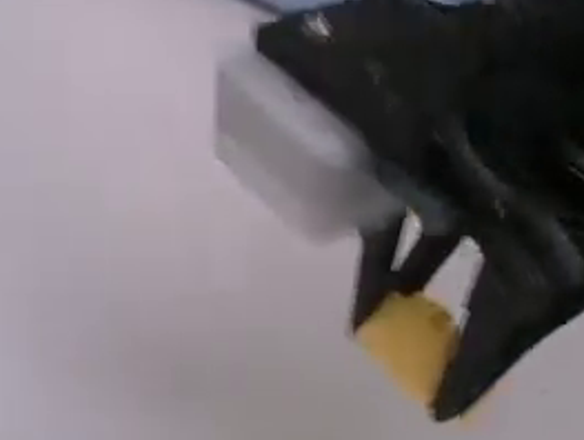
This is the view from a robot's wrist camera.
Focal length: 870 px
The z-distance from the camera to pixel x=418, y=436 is 367 mm.
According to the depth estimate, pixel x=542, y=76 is 199 mm from the camera.
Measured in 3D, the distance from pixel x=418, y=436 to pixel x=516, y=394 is 59 mm.
